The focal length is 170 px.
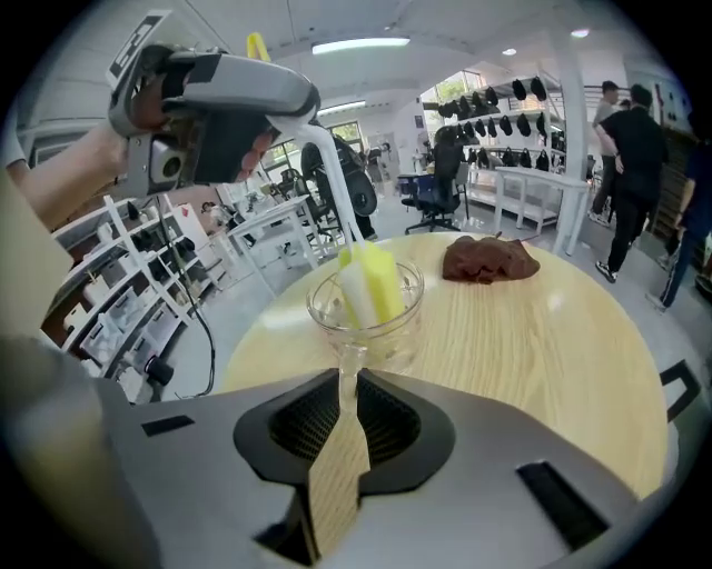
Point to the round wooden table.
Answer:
(534, 333)

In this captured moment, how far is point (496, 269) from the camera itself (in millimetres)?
184

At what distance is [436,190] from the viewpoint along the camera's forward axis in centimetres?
146.0

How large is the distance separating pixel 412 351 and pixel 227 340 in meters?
1.840

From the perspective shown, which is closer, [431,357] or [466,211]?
[431,357]

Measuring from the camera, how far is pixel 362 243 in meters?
0.113

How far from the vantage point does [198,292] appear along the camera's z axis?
202.5cm

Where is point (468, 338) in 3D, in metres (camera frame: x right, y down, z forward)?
(0.121, 0.055, 0.151)

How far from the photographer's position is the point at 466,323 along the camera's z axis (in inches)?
6.51

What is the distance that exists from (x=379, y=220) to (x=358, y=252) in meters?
2.915

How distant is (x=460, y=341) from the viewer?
0.152 m

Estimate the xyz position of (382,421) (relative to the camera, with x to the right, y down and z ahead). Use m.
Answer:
(0.016, 0.074, 0.076)

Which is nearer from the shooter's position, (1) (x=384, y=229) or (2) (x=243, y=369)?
(2) (x=243, y=369)

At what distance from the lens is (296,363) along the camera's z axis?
0.181 m

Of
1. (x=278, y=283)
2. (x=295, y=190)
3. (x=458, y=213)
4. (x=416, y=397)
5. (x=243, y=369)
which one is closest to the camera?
(x=416, y=397)

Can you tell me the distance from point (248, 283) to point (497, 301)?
2594 millimetres

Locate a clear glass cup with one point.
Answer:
(389, 342)

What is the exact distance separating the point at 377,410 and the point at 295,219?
132.3 centimetres

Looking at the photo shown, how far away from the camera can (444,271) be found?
22.9 cm
